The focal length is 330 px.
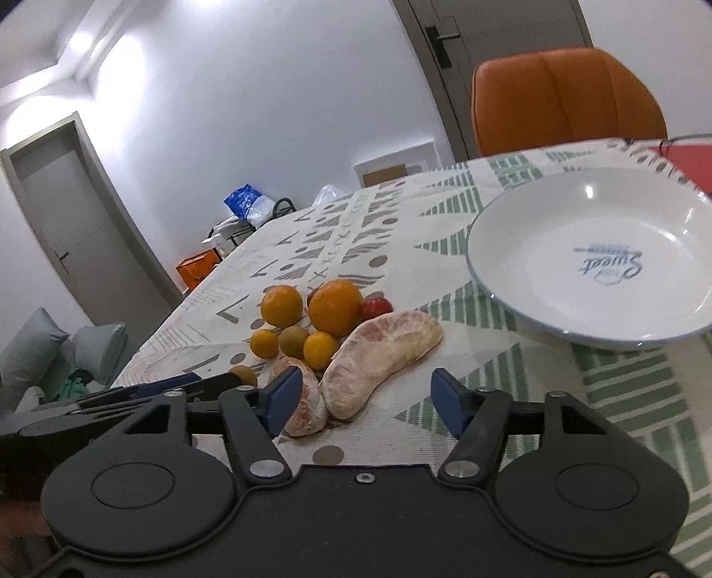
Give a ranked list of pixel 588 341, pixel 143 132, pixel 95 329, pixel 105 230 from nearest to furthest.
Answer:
pixel 588 341, pixel 95 329, pixel 143 132, pixel 105 230

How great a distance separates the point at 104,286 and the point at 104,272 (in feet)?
0.380

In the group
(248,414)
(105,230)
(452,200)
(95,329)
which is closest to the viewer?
(248,414)

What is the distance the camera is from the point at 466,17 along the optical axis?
1.108 metres

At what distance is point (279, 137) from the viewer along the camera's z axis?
174.9 centimetres

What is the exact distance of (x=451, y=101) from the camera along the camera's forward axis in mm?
1410

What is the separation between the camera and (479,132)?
1.926 feet

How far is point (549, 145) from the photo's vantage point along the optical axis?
1.959 feet

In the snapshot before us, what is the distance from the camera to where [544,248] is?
0.760ft

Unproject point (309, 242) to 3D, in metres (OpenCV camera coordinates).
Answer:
(-0.076, -0.071, 0.449)

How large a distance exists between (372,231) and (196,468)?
0.353 metres

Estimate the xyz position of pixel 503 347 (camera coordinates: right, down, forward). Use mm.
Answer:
(82, 32, 184)

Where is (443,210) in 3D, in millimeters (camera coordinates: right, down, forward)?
(88, -94, 360)

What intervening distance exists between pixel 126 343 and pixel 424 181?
1.584 metres

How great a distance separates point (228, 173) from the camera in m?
1.967

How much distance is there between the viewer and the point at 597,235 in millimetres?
217

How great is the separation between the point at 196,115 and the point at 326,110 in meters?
0.925

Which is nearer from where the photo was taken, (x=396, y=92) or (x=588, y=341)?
(x=588, y=341)

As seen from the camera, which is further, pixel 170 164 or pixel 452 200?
pixel 170 164

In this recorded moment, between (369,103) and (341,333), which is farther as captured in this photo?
(369,103)

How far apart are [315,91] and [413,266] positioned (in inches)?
65.57

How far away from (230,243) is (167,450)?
2297 mm

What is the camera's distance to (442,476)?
5.4 cm
